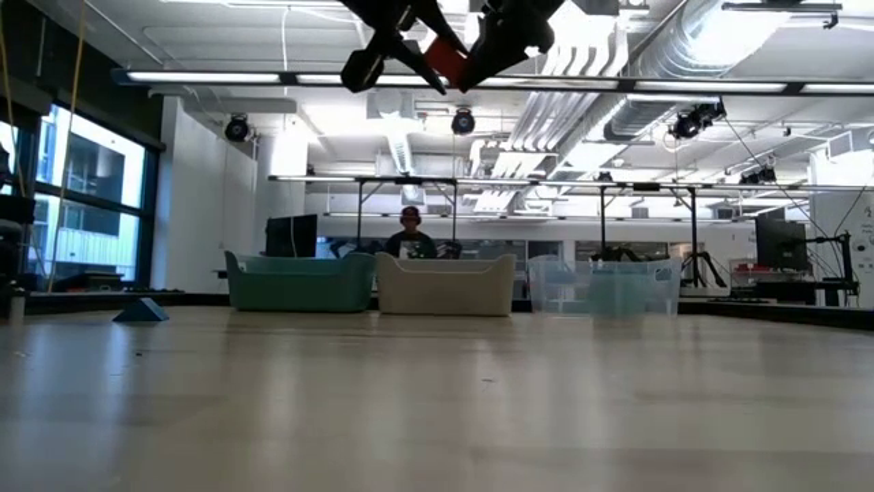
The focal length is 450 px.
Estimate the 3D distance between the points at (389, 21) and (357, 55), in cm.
5.0
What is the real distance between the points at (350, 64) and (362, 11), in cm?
5.5
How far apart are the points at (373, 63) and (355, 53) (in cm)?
2.7
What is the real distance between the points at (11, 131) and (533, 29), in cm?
48.6
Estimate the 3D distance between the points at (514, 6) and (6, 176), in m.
0.491
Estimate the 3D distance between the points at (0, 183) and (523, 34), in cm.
49.7
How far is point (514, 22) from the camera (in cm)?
39.5
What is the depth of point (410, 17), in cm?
54.2
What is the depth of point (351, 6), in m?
0.472
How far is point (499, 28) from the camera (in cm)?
43.8
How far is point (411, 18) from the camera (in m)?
0.546
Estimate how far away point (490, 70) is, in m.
0.478
